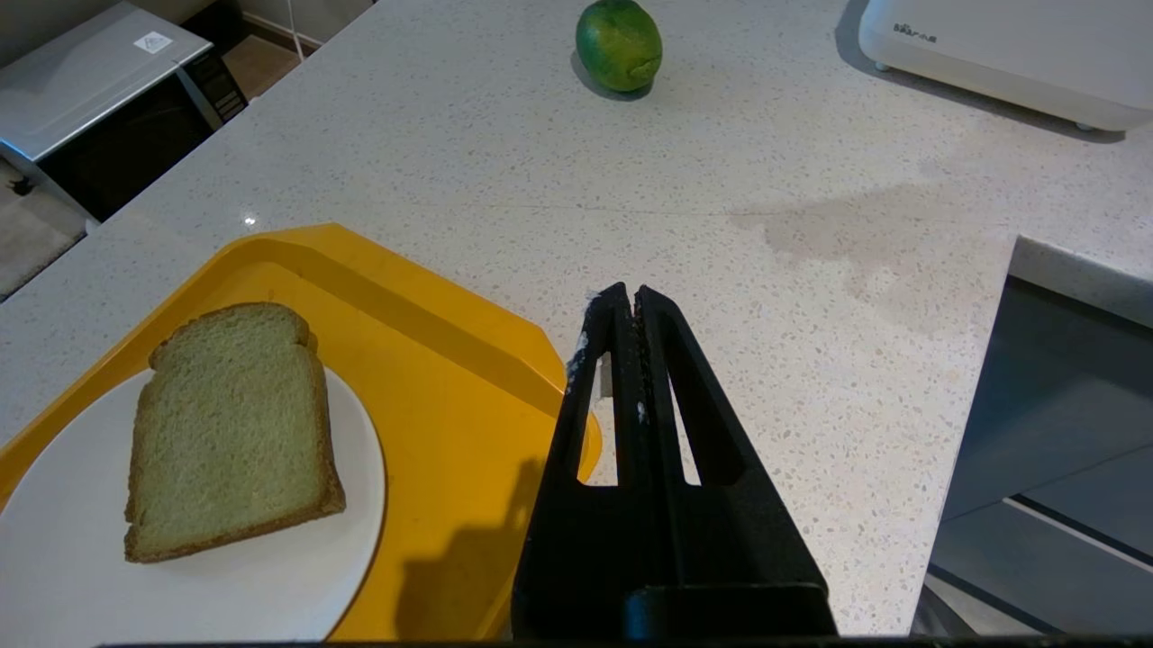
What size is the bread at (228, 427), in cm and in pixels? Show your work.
Real size ≈ 11.0 cm
Edge pixels: (132, 444), (327, 410)
Size in pixels = sqrt((327 - 132)^2 + (444 - 410)^2) = 198 px
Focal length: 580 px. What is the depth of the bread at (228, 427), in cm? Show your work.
Depth = focal length * real size / size in pixels = 580 * 11.0 / 198 = 32.2 cm
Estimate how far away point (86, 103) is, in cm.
136.6
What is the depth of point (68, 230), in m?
1.563
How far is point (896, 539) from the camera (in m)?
0.319
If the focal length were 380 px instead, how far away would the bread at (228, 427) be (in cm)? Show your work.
Depth = focal length * real size / size in pixels = 380 * 11.0 / 198 = 21.1 cm
